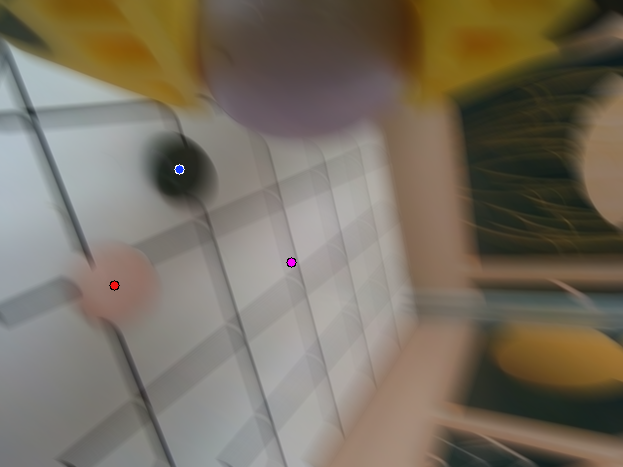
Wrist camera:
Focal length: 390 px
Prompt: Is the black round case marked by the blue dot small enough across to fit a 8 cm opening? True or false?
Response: true

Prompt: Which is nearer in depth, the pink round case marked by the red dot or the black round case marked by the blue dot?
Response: the pink round case

